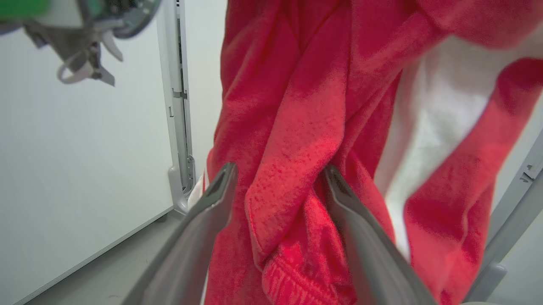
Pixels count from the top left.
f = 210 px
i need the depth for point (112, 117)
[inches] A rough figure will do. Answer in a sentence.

Point (112, 117) has a depth from the camera of 21 in.

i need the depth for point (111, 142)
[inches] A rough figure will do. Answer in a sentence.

Point (111, 142) has a depth from the camera of 22 in.

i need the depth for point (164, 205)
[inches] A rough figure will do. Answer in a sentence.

Point (164, 205) has a depth from the camera of 30 in.

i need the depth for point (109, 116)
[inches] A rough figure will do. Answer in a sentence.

Point (109, 116) has a depth from the camera of 21 in.

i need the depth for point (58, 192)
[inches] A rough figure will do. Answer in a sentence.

Point (58, 192) has a depth from the camera of 18 in.

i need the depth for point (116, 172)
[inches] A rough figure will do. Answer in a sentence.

Point (116, 172) has a depth from the camera of 23 in.

